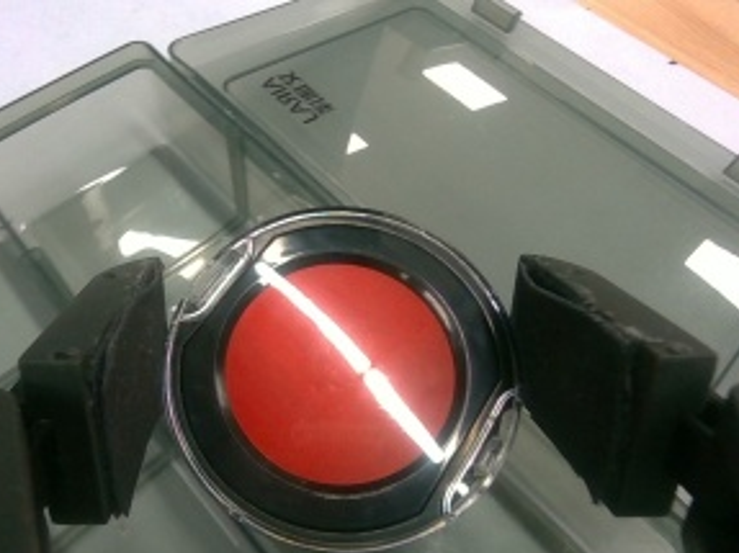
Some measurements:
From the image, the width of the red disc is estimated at 4 centimeters.
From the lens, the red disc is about 9 centimeters away.
